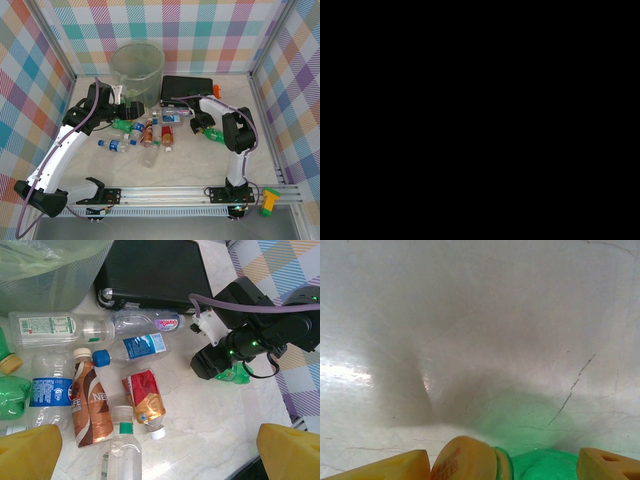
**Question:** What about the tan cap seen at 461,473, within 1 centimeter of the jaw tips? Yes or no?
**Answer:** no

